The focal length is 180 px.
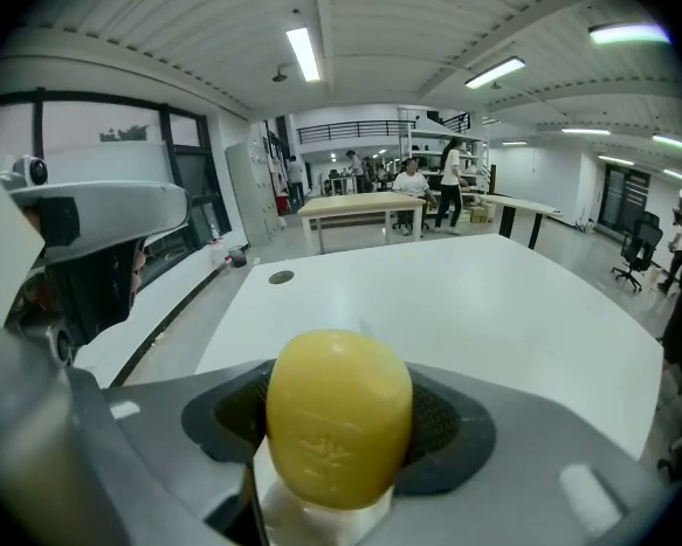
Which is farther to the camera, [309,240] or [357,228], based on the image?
[357,228]

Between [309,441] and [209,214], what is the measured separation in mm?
3260

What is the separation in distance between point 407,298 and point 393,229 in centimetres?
263.4

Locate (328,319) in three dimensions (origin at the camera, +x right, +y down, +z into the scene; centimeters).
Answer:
(-2.0, 7.3, 27.0)

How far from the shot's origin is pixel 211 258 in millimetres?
2025

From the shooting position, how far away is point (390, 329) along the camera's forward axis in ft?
0.788

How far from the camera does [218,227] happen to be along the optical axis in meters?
2.568

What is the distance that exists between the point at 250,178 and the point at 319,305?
9.399ft

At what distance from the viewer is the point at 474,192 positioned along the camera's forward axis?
2.875m

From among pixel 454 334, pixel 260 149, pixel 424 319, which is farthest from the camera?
pixel 260 149

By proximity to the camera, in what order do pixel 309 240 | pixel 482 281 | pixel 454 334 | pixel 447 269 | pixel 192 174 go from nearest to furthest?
pixel 454 334 → pixel 482 281 → pixel 447 269 → pixel 309 240 → pixel 192 174

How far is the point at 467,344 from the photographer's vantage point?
194 millimetres

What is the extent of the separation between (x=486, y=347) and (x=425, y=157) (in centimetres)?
384.6

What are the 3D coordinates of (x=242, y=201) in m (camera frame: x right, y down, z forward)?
(-1.574, -1.156, 2.523)

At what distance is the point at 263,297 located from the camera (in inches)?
13.29

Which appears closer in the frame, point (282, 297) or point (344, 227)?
point (282, 297)

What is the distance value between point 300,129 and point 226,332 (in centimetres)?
536.6

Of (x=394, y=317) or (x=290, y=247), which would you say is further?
(x=290, y=247)

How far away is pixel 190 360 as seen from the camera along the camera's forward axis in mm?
972

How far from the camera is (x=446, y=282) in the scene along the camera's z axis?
0.310 meters

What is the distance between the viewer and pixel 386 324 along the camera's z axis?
0.816 ft

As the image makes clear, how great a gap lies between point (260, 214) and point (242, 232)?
18.51 inches

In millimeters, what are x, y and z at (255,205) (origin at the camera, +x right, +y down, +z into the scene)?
(-1351, -1085, 2555)
